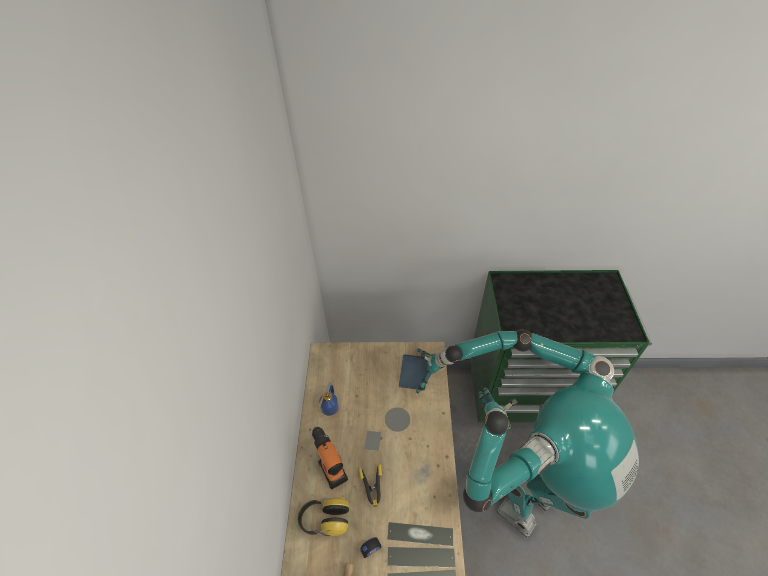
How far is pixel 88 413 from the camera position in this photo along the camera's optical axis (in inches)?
24.65

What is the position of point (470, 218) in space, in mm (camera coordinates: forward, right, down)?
(2212, 406, -327)

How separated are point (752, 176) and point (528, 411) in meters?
1.531

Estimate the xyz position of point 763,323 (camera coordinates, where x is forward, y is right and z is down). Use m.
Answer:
(2.823, 2.276, 0.213)

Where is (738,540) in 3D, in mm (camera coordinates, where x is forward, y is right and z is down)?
(2501, 1884, 1342)

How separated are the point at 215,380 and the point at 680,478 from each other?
2.804 m

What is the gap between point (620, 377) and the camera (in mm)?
2413

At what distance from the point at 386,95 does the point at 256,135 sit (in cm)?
58.4

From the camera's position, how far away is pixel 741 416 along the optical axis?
2.950m

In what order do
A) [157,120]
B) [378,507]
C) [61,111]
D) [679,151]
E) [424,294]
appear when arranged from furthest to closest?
[424,294]
[679,151]
[378,507]
[157,120]
[61,111]

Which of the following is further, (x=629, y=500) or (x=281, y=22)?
(x=629, y=500)

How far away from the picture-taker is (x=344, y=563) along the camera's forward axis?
167.7 centimetres

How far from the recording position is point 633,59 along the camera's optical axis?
165.1 centimetres

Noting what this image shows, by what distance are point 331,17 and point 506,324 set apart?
1495mm

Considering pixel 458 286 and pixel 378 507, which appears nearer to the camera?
pixel 378 507

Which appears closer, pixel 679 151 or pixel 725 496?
pixel 679 151

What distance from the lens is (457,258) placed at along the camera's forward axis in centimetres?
241.7

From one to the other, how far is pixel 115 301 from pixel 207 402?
0.408 metres

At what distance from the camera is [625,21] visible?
61.32 inches

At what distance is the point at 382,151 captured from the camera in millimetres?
1940

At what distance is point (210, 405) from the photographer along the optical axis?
3.421 ft

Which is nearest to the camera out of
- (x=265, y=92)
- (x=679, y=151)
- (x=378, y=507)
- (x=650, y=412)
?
(x=265, y=92)

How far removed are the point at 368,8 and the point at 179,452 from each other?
4.661 ft
